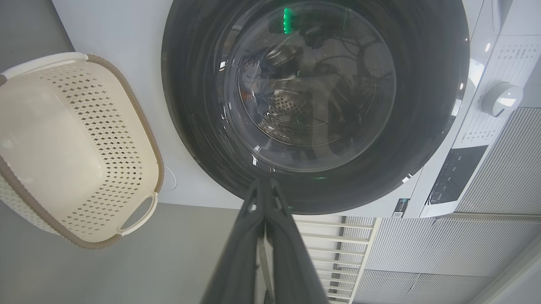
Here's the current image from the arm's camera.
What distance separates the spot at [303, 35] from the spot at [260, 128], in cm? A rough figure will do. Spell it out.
Nineteen centimetres.

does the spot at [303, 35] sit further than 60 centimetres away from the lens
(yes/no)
No.

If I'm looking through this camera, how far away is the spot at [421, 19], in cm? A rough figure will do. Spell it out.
Twenty-five centimetres.

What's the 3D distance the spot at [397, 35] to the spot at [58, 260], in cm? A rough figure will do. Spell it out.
Sixty-eight centimetres.

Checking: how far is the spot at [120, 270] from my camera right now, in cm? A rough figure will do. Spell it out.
Fifty centimetres.

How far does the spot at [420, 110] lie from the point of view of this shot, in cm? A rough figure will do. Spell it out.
Thirty centimetres.

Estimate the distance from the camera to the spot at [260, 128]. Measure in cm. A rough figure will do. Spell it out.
Forty-three centimetres.

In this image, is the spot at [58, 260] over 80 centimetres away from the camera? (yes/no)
No.

